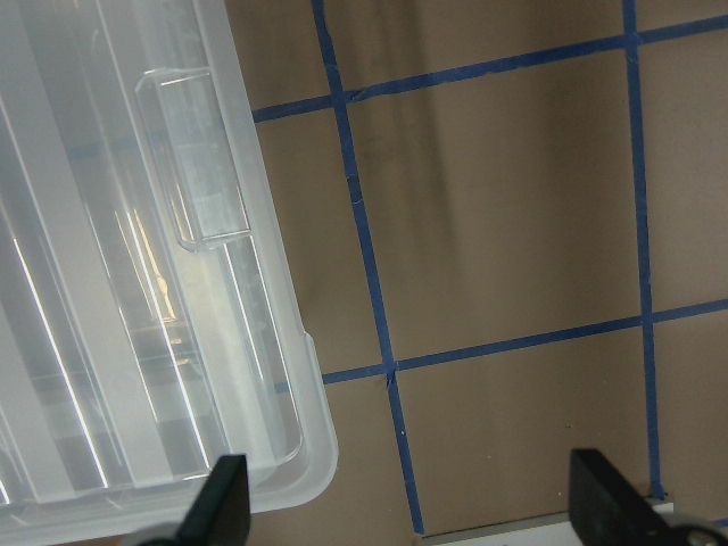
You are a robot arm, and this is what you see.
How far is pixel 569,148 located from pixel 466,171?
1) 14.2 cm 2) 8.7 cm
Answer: 2)
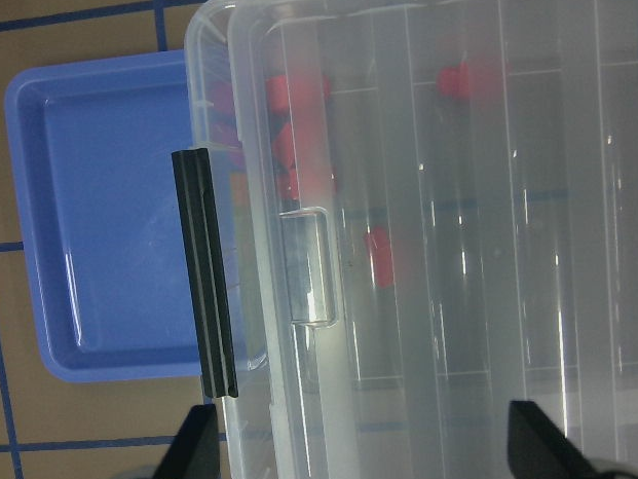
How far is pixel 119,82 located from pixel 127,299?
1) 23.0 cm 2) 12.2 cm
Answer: 1)
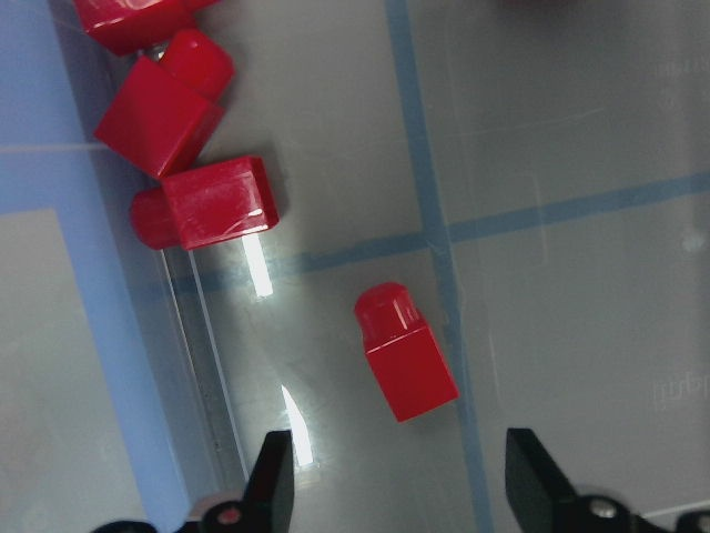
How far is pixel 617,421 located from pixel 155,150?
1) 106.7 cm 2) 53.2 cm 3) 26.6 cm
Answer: 3)
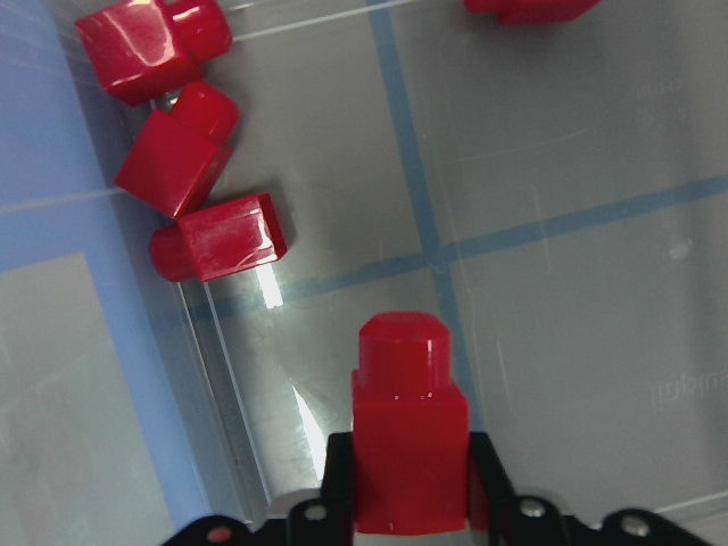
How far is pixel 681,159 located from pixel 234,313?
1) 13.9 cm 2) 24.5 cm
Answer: 2)
